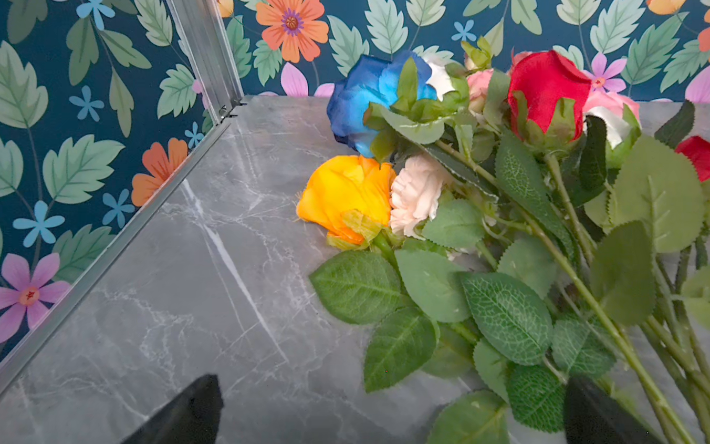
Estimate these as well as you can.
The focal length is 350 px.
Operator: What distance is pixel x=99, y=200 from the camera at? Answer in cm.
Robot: About 34.0 centimetres.
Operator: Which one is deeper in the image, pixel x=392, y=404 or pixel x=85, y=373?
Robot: Pixel x=85, y=373.
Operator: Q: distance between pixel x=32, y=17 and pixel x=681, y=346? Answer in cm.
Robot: About 44.9 centimetres.
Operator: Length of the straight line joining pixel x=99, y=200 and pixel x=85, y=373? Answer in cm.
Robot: About 17.0 centimetres.
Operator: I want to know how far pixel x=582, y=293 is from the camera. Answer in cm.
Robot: About 15.6 centimetres.
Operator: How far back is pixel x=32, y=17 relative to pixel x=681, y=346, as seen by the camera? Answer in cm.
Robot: About 13.4 centimetres.
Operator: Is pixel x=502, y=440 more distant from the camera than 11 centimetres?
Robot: Yes.
